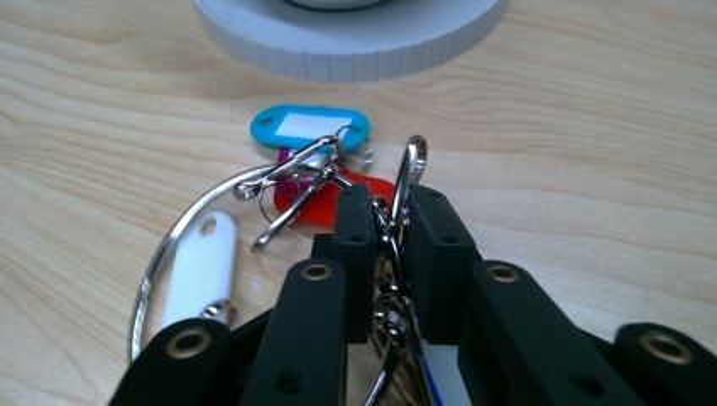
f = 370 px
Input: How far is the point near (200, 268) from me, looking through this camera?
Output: The point near (200, 268) appears at a camera distance of 0.118 meters.
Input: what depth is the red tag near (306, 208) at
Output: The red tag near (306, 208) appears at a camera distance of 0.117 meters.
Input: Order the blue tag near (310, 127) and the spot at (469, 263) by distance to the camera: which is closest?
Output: The nearer to the camera, of the blue tag near (310, 127) and the spot at (469, 263), is the spot at (469, 263).
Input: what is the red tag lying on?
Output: the red tag is lying on a light wood-grain table.
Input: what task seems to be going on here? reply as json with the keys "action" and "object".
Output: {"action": "grasping", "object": "metal clip on a bunch of key tags"}
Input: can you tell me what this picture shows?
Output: a black gripper is holding a metal clip from a bunch of colorful key tags on a light wooden table, with a round gray base behind them.
